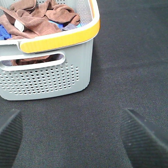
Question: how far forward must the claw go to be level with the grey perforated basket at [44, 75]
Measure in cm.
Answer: 23.0

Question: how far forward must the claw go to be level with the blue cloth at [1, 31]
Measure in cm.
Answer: 40.4

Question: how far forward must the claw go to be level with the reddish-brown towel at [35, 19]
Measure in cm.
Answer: 35.9

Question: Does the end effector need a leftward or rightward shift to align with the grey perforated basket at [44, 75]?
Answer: left

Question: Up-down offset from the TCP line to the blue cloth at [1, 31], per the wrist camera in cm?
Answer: 1.6 up

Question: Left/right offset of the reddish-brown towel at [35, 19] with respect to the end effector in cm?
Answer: 8.5 left

